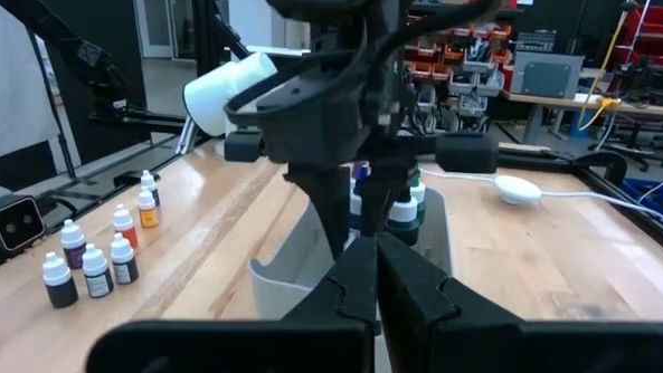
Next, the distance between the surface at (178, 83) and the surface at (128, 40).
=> ~1445 mm
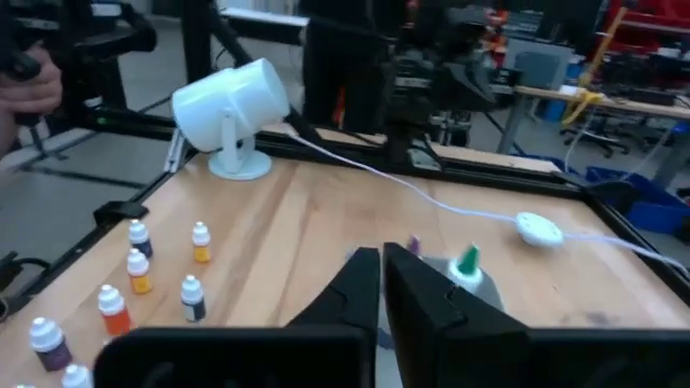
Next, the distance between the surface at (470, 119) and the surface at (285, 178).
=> ~1753 mm
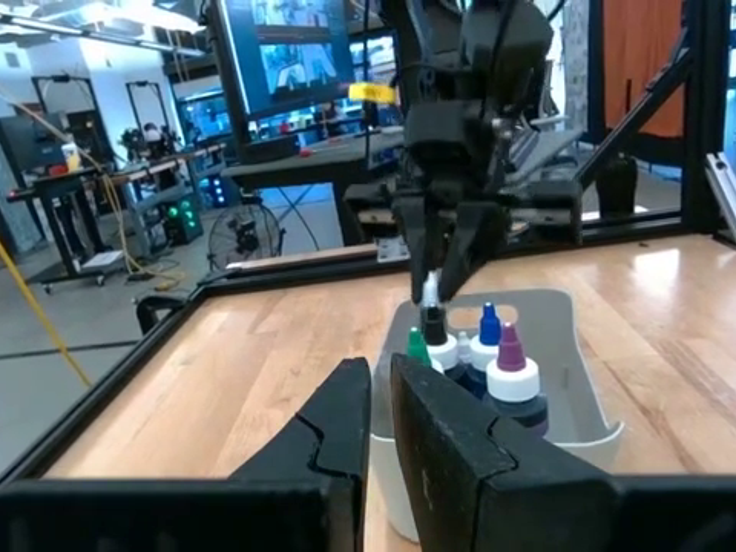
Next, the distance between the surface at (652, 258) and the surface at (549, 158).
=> ~560 mm
